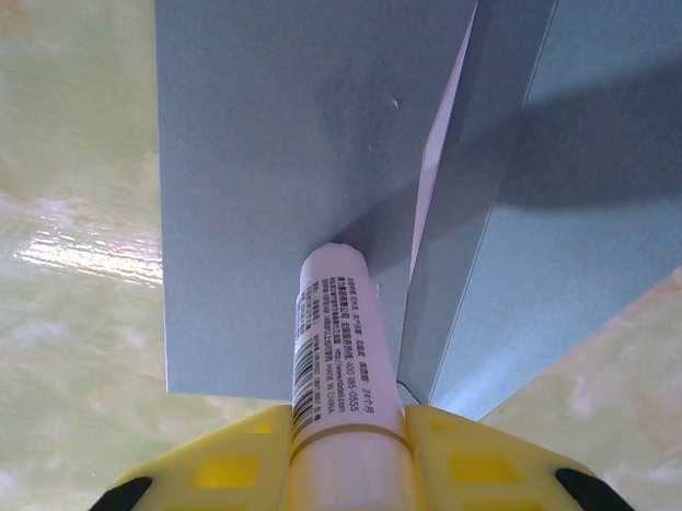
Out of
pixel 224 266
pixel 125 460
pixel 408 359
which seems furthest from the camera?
pixel 125 460

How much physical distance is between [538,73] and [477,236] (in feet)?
0.178

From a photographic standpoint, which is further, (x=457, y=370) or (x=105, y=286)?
(x=457, y=370)

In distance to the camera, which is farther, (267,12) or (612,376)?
(612,376)

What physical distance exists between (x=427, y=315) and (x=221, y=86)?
0.107 m

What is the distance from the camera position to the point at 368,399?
7.8 centimetres

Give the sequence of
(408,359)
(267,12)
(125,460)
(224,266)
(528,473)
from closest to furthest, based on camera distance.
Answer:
(528,473) < (267,12) < (224,266) < (408,359) < (125,460)

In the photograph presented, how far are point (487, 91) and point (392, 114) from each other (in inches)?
1.15

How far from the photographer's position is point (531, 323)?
0.545 ft

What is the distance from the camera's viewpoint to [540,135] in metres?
0.134

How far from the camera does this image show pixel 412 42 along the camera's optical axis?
0.122m

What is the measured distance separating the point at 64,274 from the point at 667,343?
240 millimetres

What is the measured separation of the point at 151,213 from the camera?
142 mm

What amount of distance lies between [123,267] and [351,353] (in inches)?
4.00

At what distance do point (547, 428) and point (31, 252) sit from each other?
22.6 centimetres

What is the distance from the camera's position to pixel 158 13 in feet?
0.383

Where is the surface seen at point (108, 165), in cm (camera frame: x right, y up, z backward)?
(-7.3, 2.8, -13.5)

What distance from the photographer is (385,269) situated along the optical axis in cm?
15.4

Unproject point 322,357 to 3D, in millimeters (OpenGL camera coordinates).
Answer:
(-4, -21, -90)

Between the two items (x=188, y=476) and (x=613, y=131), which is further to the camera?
(x=613, y=131)

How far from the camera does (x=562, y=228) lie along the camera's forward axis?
0.149 meters

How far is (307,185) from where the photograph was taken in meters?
0.139

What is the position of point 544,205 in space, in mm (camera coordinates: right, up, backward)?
(70, 17, -145)
